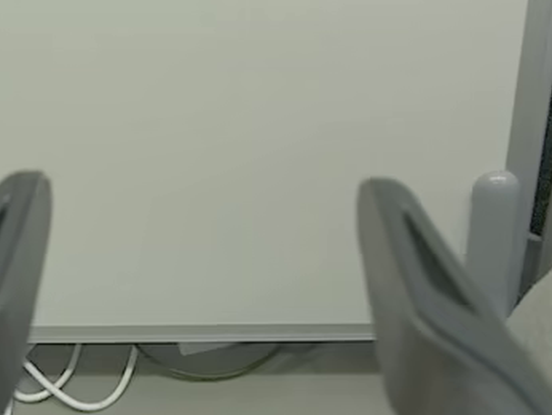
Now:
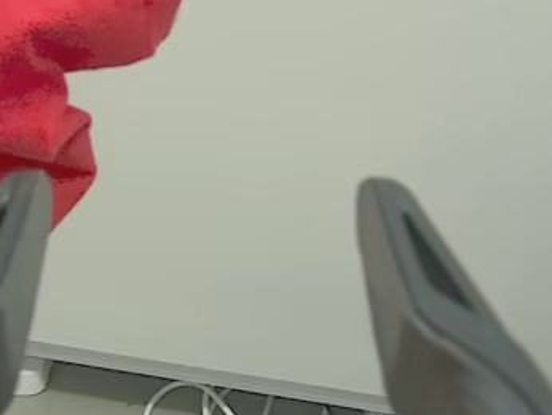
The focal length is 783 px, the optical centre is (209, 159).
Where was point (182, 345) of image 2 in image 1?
out of view
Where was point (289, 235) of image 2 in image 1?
[61, 171]
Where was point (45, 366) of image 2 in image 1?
out of view
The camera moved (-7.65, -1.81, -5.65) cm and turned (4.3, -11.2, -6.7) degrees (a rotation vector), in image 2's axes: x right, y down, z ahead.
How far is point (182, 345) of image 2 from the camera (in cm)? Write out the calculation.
In image 1: out of view, so can't triangulate
Estimated depth ≈ 84.8 cm
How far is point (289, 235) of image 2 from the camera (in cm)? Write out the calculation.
In image 1: (61, 171)
Lens distortion: small
Without the rotation = (61, 171) rotated by (-4.3, 11.2, 6.7) degrees = (211, 221)
Shift in x = 211 − 289 = -78 px
Pixels from centre = 211 − 209 = 2 px
Depth = (focal length × move right − pixels from centre × move ahead) / shift = (783 × (-7.65) − 2 × (-5.65)) / (-78) = (-5989.95 − (-11.3)) / (-78) = -5978.65 / (-78) = 76.6 cm
